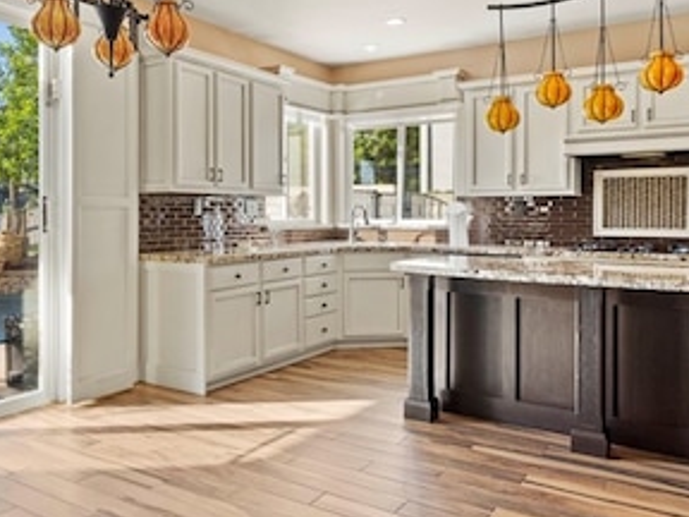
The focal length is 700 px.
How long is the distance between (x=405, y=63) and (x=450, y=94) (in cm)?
77

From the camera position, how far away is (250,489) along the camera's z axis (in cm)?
305

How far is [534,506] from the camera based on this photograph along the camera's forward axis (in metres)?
3.09

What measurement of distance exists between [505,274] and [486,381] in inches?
29.8

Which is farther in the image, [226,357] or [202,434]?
[226,357]

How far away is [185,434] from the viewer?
12.3ft

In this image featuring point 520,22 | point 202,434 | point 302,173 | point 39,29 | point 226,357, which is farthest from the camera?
point 302,173

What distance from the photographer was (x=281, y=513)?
2.84 m

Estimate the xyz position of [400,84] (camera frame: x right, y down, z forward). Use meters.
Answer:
(0.48, -1.66, 6.79)

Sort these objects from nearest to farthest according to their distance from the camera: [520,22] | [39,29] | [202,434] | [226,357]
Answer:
[39,29]
[202,434]
[226,357]
[520,22]

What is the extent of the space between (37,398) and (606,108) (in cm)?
368

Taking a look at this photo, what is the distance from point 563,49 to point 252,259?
3.29 meters

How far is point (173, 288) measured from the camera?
4.70m

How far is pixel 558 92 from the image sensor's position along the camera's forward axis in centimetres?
407

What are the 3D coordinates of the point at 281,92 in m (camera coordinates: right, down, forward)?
(-0.57, -1.43, 5.91)

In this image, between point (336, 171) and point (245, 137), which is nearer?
point (245, 137)

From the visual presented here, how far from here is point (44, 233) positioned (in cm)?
405

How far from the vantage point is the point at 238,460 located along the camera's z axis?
3404mm

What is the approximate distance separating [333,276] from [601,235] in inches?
85.9

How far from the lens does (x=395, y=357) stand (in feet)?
19.7

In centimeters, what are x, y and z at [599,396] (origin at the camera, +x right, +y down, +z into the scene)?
(122, 68, 382)

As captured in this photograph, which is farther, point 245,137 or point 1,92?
point 245,137

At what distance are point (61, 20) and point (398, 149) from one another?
16.1 ft
